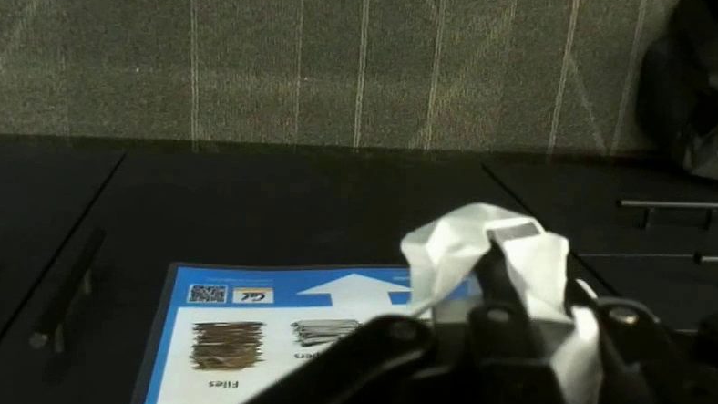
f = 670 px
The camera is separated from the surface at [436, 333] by 12.3 centimeters.
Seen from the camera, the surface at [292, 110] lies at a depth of 93.7 centimeters.
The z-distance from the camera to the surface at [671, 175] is 90.6 centimeters.
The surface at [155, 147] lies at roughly 91.6 centimeters from the camera.
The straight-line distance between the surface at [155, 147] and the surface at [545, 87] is 56.0 centimeters.
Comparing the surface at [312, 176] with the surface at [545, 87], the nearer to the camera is the surface at [312, 176].
